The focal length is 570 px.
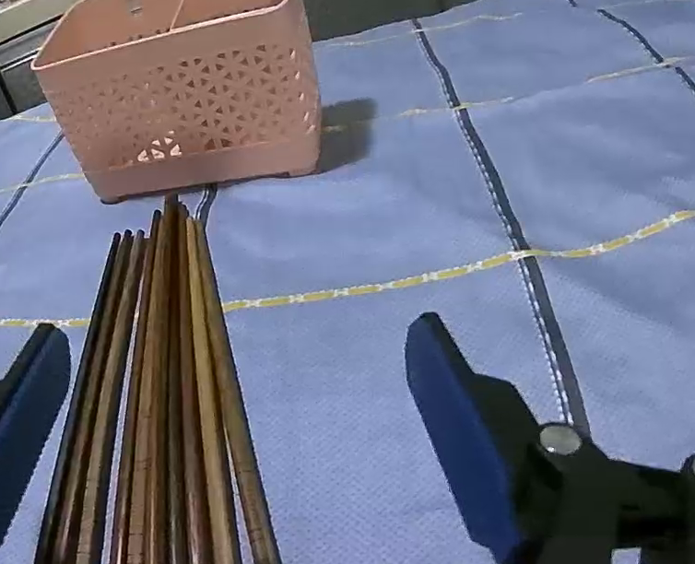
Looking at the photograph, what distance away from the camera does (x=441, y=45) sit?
44.2 centimetres

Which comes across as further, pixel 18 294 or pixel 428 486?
pixel 18 294

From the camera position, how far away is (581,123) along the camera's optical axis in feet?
1.034

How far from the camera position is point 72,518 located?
0.190 m

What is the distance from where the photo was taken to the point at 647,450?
17.4 cm

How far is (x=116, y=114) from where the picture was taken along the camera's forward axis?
30.2 centimetres

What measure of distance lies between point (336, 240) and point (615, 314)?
0.141 m

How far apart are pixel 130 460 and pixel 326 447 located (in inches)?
3.04

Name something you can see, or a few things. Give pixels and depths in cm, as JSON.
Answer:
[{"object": "pink perforated utensil basket", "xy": [181, 81], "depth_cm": 28.8}]

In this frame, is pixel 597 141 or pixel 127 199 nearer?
pixel 597 141

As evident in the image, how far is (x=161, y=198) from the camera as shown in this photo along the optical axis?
34.1 cm

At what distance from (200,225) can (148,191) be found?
60 mm

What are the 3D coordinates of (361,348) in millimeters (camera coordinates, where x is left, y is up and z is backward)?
(-6, -28, -236)

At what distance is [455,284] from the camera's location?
25.0cm

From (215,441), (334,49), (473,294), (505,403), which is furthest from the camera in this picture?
(334,49)

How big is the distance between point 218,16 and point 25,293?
222mm

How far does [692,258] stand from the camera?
22.6 centimetres

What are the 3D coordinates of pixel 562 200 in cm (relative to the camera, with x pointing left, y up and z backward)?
(-11.0, 3.7, -27.2)
